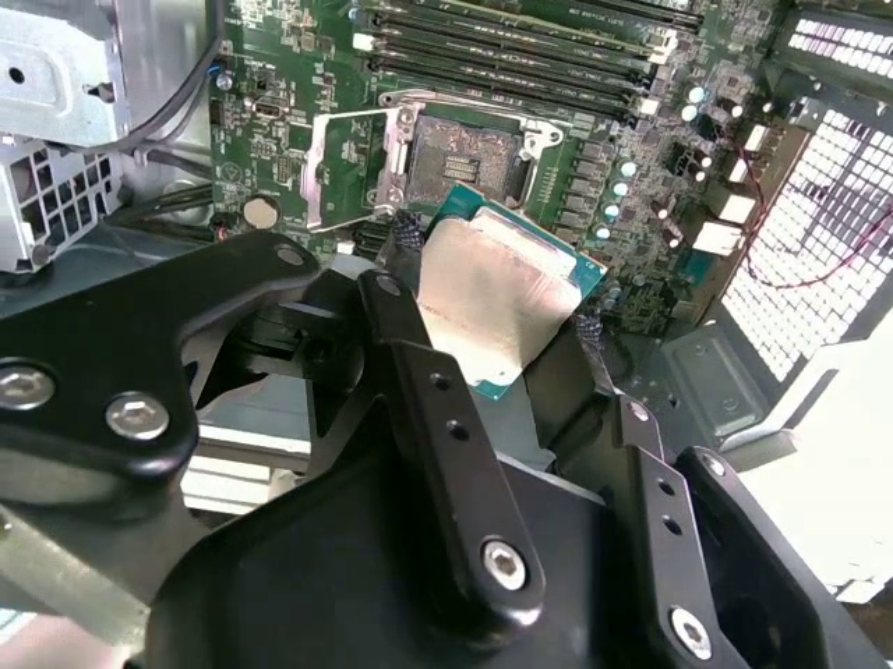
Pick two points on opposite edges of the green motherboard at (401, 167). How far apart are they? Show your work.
Actual span ≈ 27.8 cm
Endpoints: (215, 167), (701, 167)
Apparent span = 701 − 215 = 486 px
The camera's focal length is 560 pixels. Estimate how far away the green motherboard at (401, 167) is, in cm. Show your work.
Depth = focal length × actual span ÷ apparent span = 560 × 27.8 ÷ 486 = 32.0 cm
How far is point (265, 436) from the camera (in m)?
0.238
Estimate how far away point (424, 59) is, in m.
0.283
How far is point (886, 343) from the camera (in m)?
0.204
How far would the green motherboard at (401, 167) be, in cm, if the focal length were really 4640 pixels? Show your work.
Depth = focal length × actual span ÷ apparent span = 4640 × 27.8 ÷ 486 = 265.4 cm
